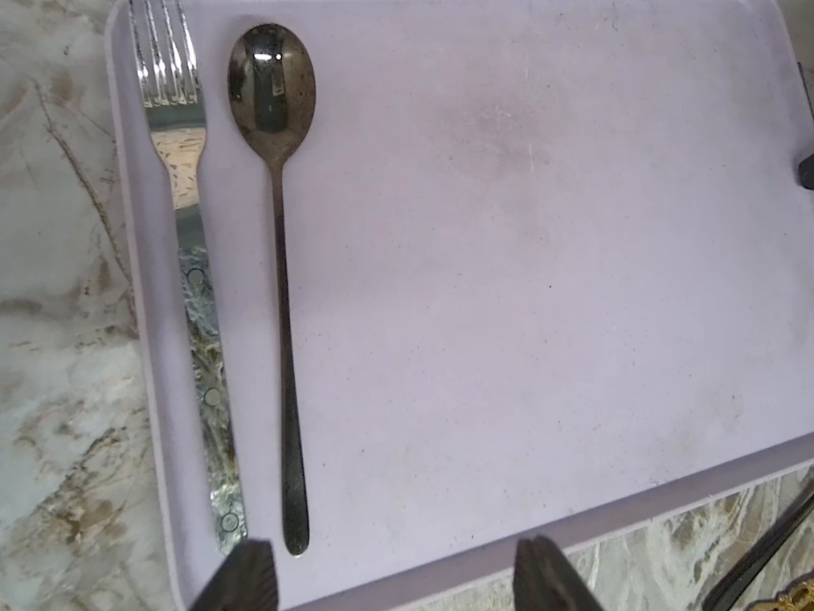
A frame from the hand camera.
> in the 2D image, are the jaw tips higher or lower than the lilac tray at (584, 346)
In the 2D image, the jaw tips appear lower than the lilac tray at (584, 346).
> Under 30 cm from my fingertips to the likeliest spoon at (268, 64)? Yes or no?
Yes.
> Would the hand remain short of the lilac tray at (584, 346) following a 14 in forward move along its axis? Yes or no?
No.
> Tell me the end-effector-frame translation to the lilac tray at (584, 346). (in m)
Shift 0.089 m to the right, 0.071 m down and 0.156 m forward.
